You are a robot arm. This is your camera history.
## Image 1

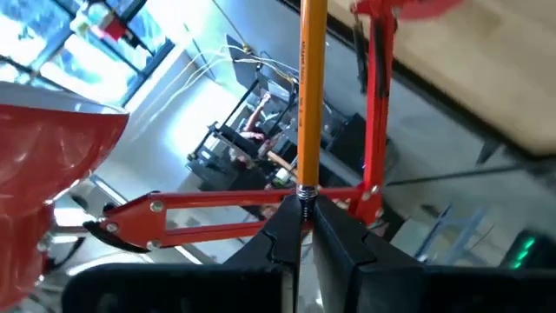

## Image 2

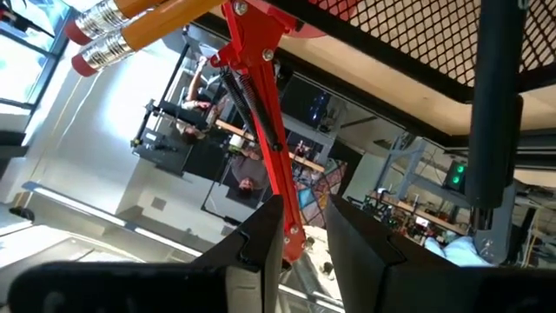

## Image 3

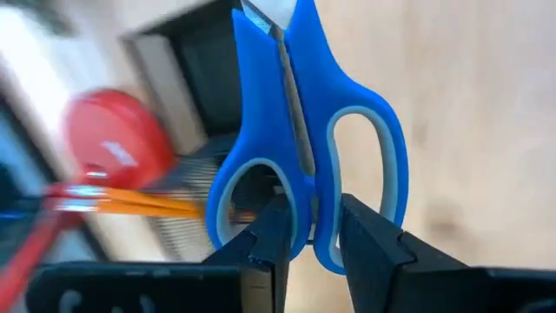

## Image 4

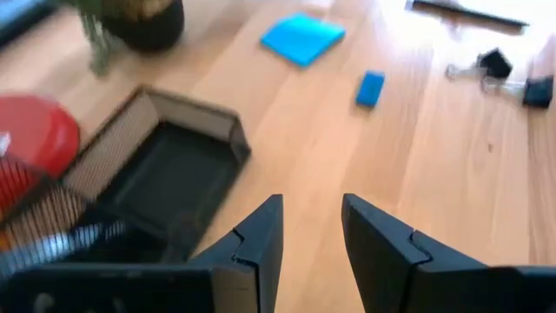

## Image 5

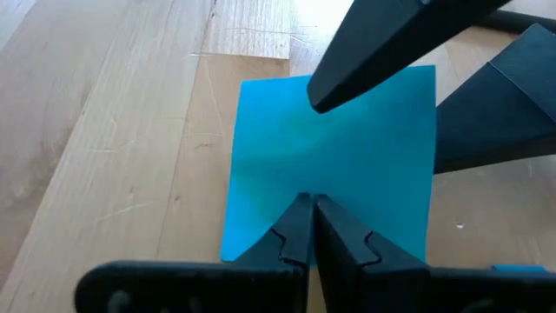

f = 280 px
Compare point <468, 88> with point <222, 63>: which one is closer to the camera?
point <468, 88>

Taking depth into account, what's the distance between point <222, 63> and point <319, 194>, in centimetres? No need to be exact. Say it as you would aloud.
eleven centimetres

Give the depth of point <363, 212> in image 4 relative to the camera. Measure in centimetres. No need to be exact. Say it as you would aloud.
nine centimetres

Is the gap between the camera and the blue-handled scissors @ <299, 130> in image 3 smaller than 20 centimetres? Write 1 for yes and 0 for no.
1

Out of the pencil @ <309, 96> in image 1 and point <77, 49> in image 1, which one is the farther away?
point <77, 49> in image 1

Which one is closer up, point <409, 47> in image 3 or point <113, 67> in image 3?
point <409, 47> in image 3

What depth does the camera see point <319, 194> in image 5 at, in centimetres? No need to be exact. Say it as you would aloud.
eleven centimetres

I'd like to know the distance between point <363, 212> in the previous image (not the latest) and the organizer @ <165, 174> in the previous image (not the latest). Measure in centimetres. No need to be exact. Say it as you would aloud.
twenty-one centimetres

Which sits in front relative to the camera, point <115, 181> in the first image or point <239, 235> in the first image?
point <239, 235> in the first image

